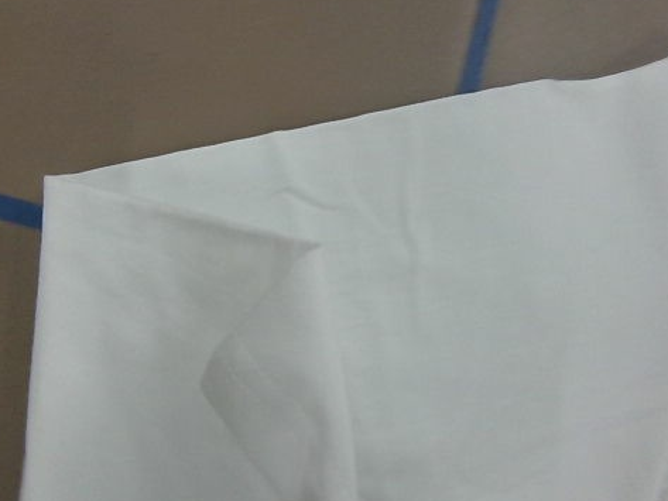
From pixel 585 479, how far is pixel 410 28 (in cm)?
22.6

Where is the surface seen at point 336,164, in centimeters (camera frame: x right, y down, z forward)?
(0.1, -3.9, 29.4)

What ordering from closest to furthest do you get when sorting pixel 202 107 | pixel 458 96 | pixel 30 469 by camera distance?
pixel 30 469 < pixel 202 107 < pixel 458 96

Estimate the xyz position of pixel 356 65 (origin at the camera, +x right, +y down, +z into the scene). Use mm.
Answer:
(11, -87, 307)

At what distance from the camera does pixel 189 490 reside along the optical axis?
0.26m

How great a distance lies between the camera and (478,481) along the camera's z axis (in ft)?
0.97

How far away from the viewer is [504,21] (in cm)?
33.2

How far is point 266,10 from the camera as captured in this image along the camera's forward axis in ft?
0.97

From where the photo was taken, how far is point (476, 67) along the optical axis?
0.33m

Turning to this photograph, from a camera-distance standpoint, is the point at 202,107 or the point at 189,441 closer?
the point at 189,441

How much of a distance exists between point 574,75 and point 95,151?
0.24 metres

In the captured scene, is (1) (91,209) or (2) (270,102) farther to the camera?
(2) (270,102)

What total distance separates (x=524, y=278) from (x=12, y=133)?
0.24 meters

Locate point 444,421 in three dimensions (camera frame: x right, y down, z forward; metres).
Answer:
(0.048, 0.075, 0.296)

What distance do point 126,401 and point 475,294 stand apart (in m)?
0.16

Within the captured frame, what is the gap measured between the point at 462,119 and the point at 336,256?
0.297 ft

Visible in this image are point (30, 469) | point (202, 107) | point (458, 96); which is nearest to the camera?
point (30, 469)

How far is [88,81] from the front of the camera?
0.27 m

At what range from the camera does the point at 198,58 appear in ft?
0.94

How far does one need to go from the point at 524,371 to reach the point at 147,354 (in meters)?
0.17

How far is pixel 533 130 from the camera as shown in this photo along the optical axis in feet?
1.06

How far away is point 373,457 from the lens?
28.6 cm
